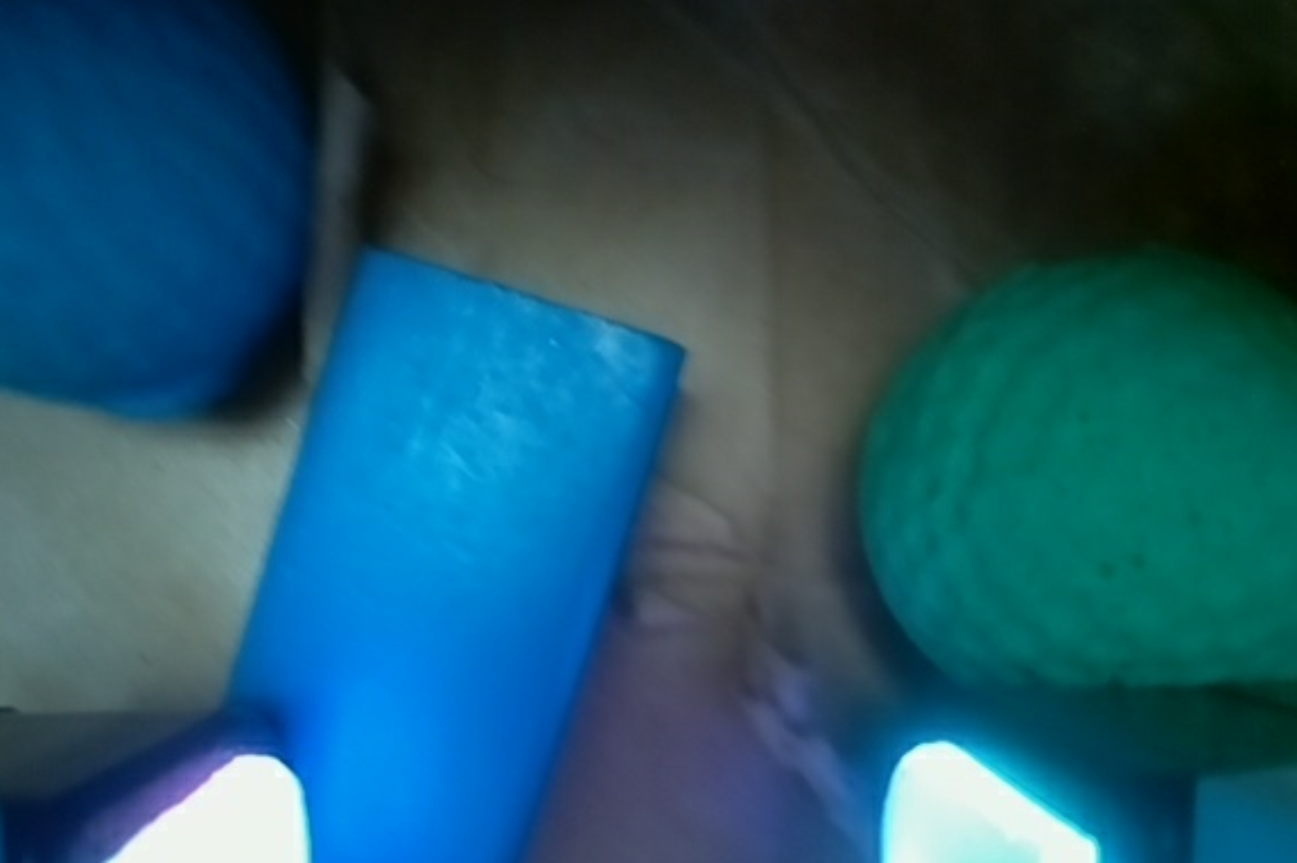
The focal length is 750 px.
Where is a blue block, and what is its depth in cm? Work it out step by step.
Location: (455, 626)
Opposite edges: (263, 579), (581, 681)
Span in pixels = √((581 - 263)² + (681 - 579)²) = 334 px
Real span ≈ 4.1 cm
Distance = focal length × real span / span in pixels = 750 × 4.1 / 334 = 9.2 cm
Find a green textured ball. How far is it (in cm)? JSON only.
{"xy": [1099, 477], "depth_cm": 7.8}
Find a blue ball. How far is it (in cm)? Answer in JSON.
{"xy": [84, 172], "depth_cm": 7.7}
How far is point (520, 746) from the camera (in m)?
0.09
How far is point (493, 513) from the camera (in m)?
0.09
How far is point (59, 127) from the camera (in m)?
0.07
